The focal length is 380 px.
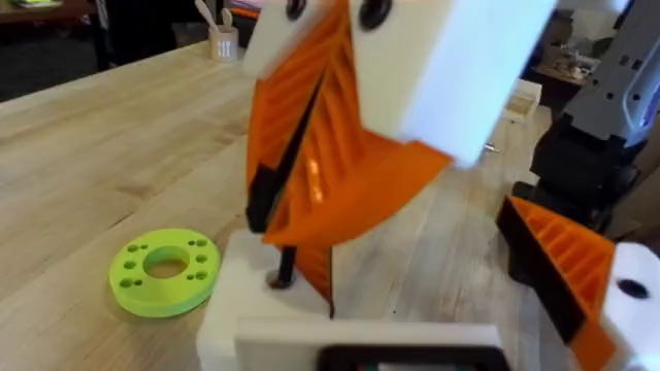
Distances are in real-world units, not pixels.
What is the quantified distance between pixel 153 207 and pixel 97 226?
0.053 metres

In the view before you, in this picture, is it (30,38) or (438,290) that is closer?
(438,290)

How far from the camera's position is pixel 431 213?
1.504 feet

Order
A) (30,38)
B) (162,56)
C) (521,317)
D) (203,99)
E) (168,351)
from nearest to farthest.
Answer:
(168,351)
(521,317)
(203,99)
(162,56)
(30,38)

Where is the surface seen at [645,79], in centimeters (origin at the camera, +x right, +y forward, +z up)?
(28.7, 33.9, 9.9)

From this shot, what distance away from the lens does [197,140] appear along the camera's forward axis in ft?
1.676

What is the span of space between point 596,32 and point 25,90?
301.1 cm

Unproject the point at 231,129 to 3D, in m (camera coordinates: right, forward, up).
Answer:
(-0.140, 0.549, 0.088)

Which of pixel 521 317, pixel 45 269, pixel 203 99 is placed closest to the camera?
pixel 45 269

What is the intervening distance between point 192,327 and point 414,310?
0.190m

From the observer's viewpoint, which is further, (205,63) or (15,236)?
(205,63)

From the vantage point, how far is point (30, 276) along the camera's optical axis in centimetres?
31.1

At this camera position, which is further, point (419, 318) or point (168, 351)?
point (419, 318)

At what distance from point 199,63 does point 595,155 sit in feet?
2.172

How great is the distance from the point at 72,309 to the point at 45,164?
219mm

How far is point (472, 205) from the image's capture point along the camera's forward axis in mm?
485

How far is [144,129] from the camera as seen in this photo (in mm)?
515

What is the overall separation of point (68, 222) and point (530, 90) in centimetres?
79.2

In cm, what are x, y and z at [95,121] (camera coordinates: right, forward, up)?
(-31.7, 51.4, 9.3)

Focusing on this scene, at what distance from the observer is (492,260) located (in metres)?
0.408

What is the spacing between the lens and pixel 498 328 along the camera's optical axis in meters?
0.337

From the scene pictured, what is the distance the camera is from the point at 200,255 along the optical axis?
327 mm

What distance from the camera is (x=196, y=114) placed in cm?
56.8
